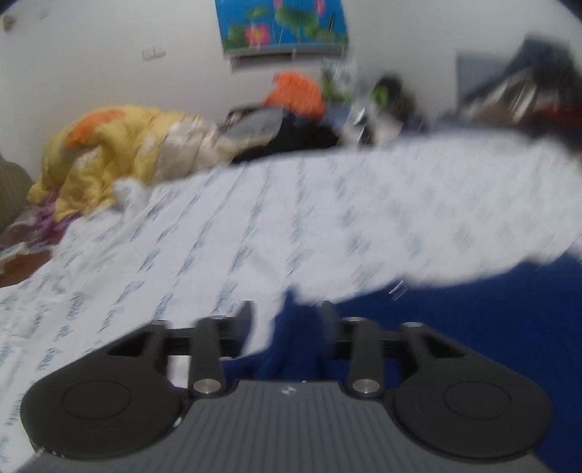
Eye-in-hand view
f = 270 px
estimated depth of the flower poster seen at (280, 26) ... 174.1 cm.
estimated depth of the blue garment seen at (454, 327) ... 17.2 cm.
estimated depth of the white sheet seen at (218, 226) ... 37.4 cm.
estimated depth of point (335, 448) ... 4.1 cm.
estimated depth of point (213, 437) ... 4.2 cm.
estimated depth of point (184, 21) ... 143.2 cm.
